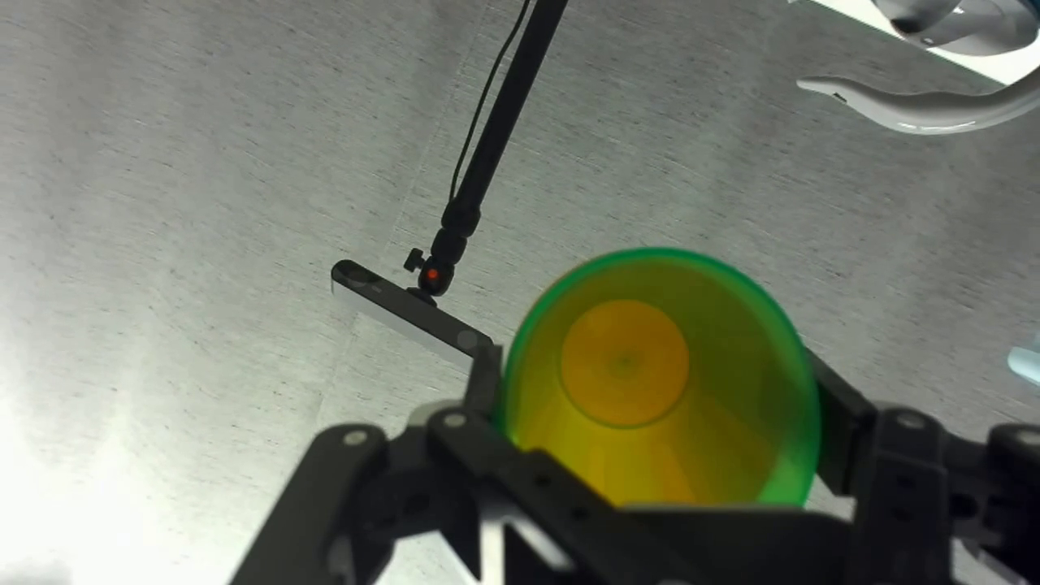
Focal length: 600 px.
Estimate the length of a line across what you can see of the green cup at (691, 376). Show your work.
Real size ≈ 7.3 cm
Edges: (505, 377), (811, 376)
Size in pixels = √((811 - 505)² + (377 - 376)²) = 306 px
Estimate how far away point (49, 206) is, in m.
1.203
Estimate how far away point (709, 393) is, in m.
0.168
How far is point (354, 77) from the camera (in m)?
1.015
